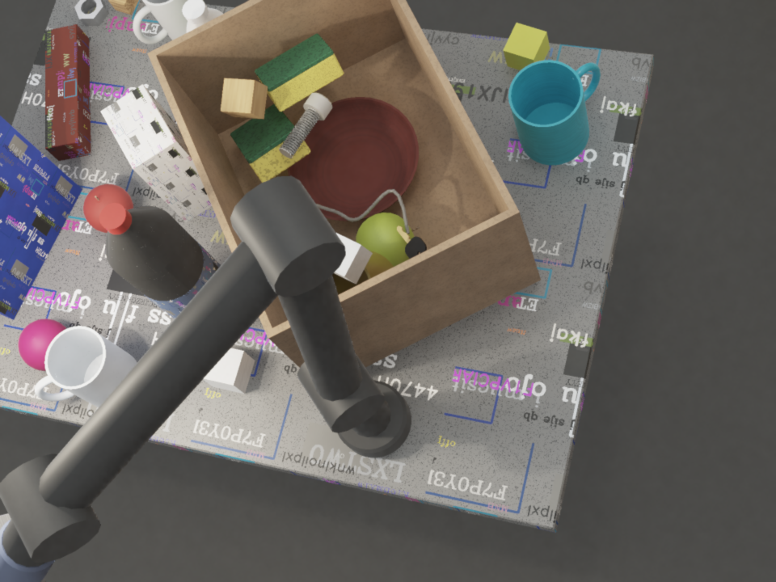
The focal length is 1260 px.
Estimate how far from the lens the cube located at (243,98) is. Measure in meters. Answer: 1.49
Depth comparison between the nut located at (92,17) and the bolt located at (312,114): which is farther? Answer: nut
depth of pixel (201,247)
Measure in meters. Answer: 1.48
